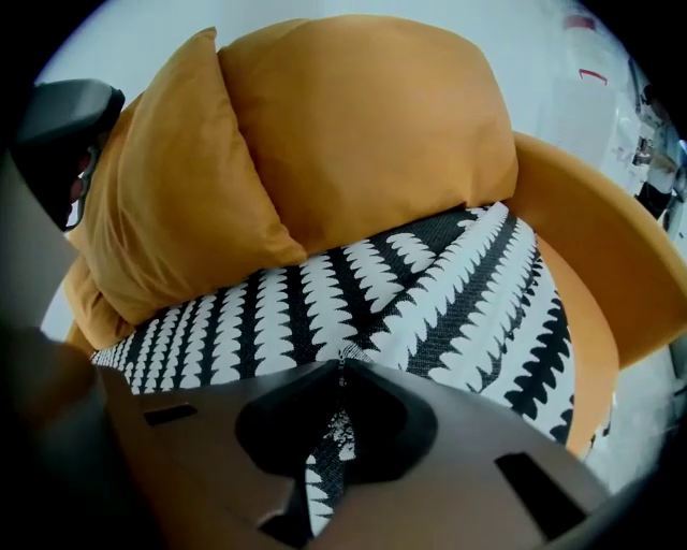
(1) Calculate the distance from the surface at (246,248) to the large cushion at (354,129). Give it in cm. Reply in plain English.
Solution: The distance is about 18.7 cm.
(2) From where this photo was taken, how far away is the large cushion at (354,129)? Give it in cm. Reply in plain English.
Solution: It's about 14.5 cm away.
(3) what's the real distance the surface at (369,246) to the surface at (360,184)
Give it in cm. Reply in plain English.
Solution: Around 8.3 cm.
